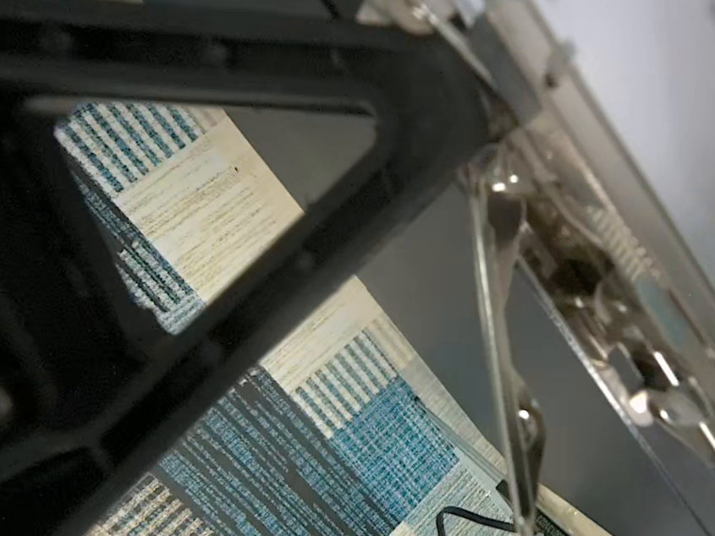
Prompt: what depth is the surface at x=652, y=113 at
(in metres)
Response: approximately 0.057 m

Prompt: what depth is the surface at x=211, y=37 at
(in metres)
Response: approximately 0.072 m

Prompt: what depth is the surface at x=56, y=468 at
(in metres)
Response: approximately 0.076 m

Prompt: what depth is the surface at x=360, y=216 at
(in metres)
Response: approximately 0.077 m

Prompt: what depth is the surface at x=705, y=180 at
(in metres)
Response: approximately 0.057 m

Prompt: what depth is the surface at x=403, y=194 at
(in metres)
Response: approximately 0.077 m

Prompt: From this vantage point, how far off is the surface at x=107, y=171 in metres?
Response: approximately 0.641 m

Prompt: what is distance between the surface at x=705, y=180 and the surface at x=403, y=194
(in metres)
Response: approximately 0.038 m

